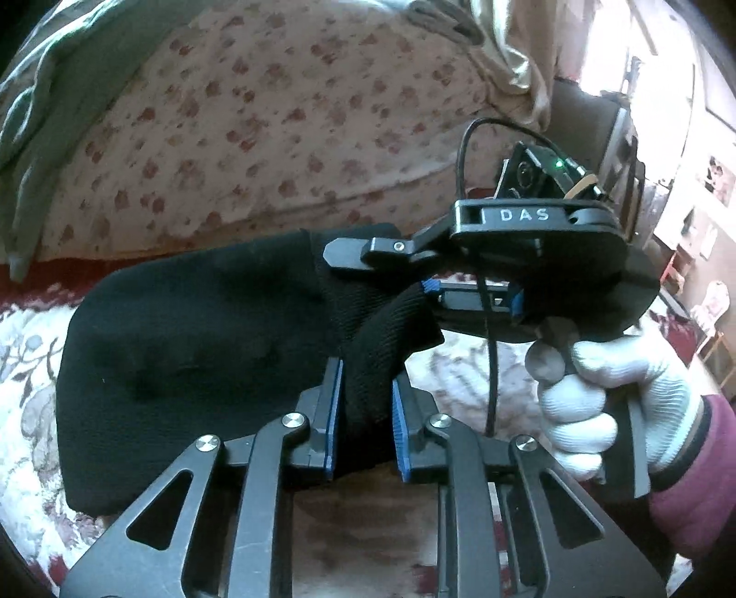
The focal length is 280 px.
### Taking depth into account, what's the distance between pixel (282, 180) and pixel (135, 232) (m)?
~0.237 metres

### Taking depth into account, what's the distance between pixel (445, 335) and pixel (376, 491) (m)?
~0.180 metres

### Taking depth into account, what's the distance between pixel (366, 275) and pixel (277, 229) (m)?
~0.302 metres

